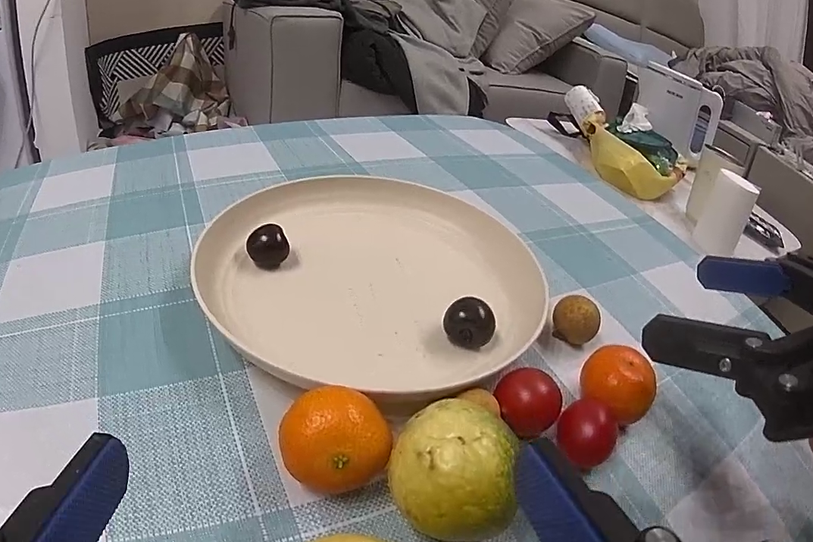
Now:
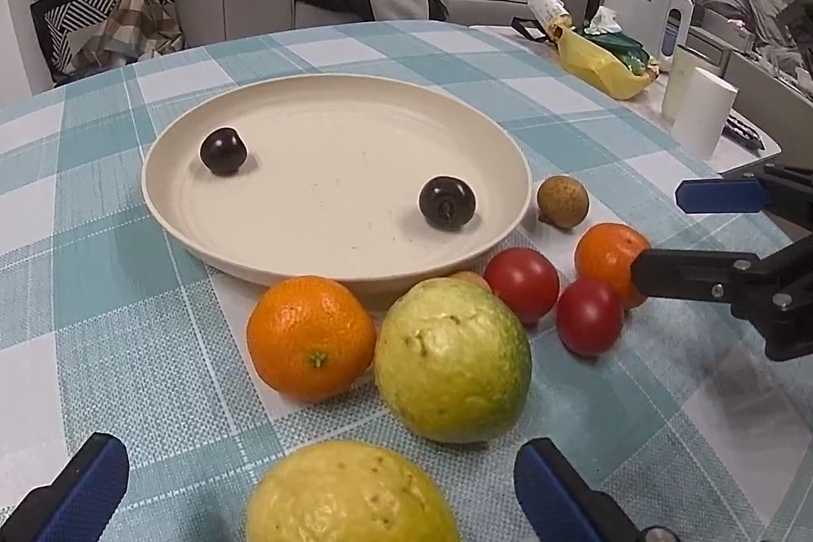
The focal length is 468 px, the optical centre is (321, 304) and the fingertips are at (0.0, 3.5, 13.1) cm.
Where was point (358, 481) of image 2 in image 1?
out of view
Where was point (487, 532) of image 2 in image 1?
out of view
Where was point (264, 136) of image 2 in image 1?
[306, 233]
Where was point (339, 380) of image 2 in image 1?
[356, 478]
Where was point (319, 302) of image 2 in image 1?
[346, 413]
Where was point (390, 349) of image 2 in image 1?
[403, 459]
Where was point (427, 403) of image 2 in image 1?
[430, 508]
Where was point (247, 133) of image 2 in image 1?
[291, 230]
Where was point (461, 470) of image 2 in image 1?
out of view
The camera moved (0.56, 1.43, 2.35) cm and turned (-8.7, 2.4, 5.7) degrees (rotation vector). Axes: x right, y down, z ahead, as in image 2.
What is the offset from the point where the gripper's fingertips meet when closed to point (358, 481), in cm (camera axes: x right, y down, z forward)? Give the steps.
In image 1: out of view, so can't triangulate
Depth by eye ≈ 10.5 cm
Right of the camera ≈ 0.9 cm
Down from the camera ≈ 4.2 cm
Offset = (right, down, depth) - fingertips = (0.9, 4.2, 10.5) - (0.0, 3.5, 13.1) = (0.9, 0.7, -2.6) cm
Would the fingertips close on that exact spot? maybe
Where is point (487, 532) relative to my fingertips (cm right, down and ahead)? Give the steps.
In image 1: out of view, so can't triangulate
Depth by eye ≈ 14.0 cm
Right of the camera ≈ 5.7 cm
Down from the camera ≈ 7.9 cm
Offset = (right, down, depth) - fingertips = (5.7, 7.9, 14.0) - (0.0, 3.5, 13.1) = (5.7, 4.4, 0.9) cm
Would the fingertips close on that exact spot? no
